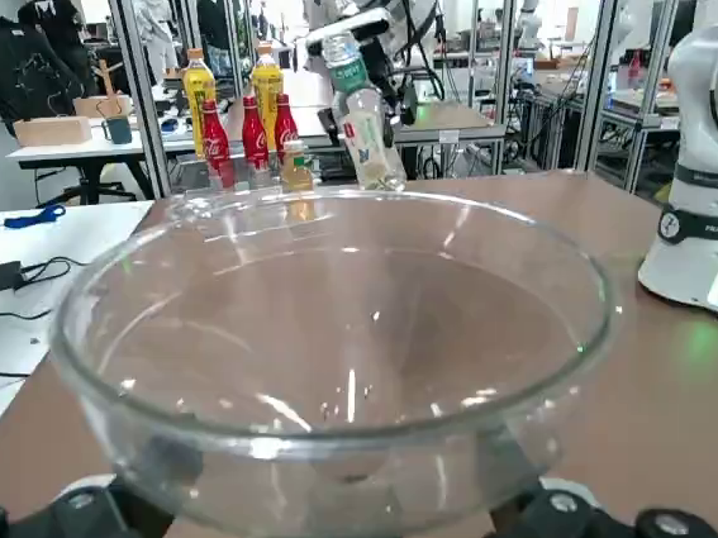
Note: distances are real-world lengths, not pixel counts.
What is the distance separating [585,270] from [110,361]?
0.432 ft

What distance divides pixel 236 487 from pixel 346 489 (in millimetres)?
19

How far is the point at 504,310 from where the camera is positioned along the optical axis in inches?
6.48

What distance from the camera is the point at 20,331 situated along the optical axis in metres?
0.768

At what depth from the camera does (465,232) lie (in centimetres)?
17.6

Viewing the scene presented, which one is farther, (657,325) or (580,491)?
(657,325)

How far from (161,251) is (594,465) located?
19.87 inches

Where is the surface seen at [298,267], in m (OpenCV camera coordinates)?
(-0.023, 0.000, 0.190)

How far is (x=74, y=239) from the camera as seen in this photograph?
1.090 meters

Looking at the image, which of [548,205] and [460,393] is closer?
[460,393]

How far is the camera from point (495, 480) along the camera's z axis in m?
0.093

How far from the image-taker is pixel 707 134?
689 mm

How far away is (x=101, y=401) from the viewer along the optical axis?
0.285ft

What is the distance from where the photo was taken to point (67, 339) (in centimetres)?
10.6

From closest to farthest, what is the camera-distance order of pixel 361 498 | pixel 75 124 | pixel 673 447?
1. pixel 361 498
2. pixel 673 447
3. pixel 75 124

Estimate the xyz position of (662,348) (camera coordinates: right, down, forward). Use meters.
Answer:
(0.418, 0.110, 0.665)

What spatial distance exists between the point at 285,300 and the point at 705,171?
751 millimetres

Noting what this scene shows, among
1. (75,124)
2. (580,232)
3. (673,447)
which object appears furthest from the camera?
(75,124)

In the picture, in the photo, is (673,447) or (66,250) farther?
(66,250)

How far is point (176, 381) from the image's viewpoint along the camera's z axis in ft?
0.493

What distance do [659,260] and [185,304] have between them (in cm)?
82.7

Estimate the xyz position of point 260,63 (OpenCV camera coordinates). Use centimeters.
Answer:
(-21.2, -44.1, 105.5)
